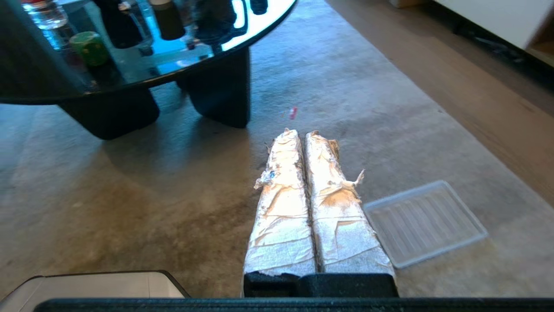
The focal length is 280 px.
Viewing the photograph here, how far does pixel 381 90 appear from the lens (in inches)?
44.56

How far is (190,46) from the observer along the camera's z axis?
0.595 metres

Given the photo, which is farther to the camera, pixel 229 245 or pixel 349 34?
pixel 349 34

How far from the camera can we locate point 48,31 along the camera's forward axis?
67.5cm

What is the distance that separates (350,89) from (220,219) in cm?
74.0

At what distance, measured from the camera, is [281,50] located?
1.376 m

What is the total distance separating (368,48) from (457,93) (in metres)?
0.453

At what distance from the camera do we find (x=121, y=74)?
542 millimetres

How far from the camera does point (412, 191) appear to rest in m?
0.833

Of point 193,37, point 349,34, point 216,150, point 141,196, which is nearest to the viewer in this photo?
point 193,37

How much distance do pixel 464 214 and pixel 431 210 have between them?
0.088m

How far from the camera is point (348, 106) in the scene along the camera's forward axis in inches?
42.74

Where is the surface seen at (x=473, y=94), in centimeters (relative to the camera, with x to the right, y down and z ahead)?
(77.6, -25.3, 108.7)

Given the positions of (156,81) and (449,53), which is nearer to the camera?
(156,81)

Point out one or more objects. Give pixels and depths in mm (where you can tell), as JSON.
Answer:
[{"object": "green die", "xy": [89, 48], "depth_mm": 527}, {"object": "flat ridged clear lid", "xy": [424, 222]}]

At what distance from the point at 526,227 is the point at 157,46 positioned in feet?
3.399

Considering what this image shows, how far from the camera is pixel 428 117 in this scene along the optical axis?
102.2cm

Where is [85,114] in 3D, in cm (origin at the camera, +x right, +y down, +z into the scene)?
(-65.0, -15.2, 94.0)
